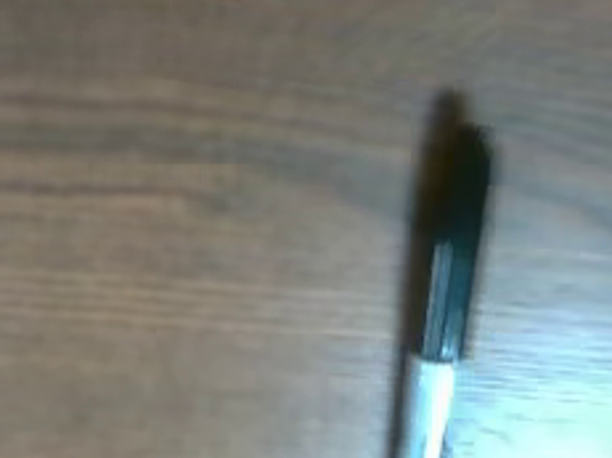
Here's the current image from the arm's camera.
Find the depth of the spot at pixel (382, 289). (Unit: inches) Reply in plain English.
=> Looks like 7.7in.
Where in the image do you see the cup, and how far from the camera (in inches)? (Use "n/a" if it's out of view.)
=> n/a
Quick one: depth of the slim black-and-white marker pen? (Unit: inches) Reply in plain English. (Use "n/a" if it's out of view.)
=> Depth: 7.6in.
